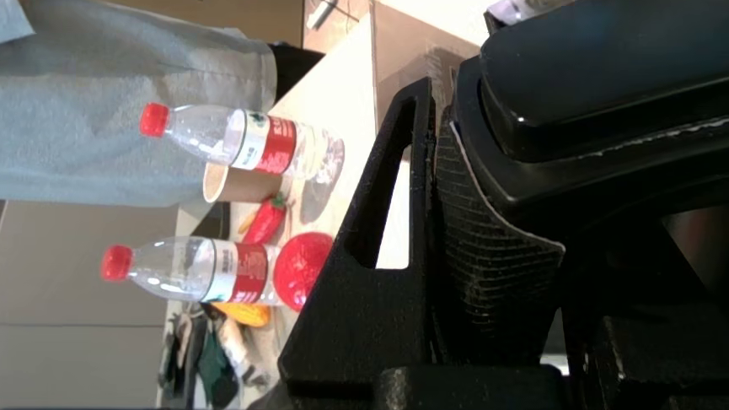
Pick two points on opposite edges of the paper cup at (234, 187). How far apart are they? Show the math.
Actual span ≈ 9.7 cm
Edges: (202, 182), (274, 194)
Span in the image = √((274 − 202)² + (194 − 182)²) = 73 px
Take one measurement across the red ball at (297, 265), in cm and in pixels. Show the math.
Actual span ≈ 7.2 cm
Edges: (281, 300), (314, 232)
Span in the image = √((314 − 281)² + (300 − 232)²) = 76 px
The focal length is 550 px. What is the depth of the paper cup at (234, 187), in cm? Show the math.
Depth = focal length × actual span / span in the image = 550 × 9.7 / 73 = 73.1 cm
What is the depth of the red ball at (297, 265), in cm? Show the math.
Depth = focal length × actual span / span in the image = 550 × 7.2 / 76 = 52.1 cm
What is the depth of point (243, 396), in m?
0.692
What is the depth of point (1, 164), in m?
0.752
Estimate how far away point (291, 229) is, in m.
0.697
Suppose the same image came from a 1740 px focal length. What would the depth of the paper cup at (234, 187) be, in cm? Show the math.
Depth = focal length × actual span / span in the image = 1740 × 9.7 / 73 = 231.2 cm
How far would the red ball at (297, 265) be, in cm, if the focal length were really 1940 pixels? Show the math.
Depth = focal length × actual span / span in the image = 1940 × 7.2 / 76 = 183.8 cm
